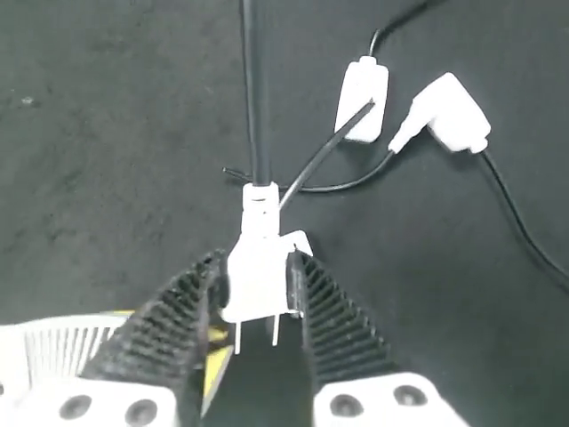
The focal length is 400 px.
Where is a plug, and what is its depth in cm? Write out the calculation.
Pixel: (366, 77)
Endpoints: (356, 140), (369, 56)
Apparent size = √((369 - 356)² + (140 - 56)²) = 85 px
True size ≈ 6.1 cm
Depth = focal length × true size / apparent size = 400 × 6.1 / 85 = 28.7 cm
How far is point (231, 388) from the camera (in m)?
0.28
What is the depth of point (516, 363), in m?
0.28
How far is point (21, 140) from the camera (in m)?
0.28
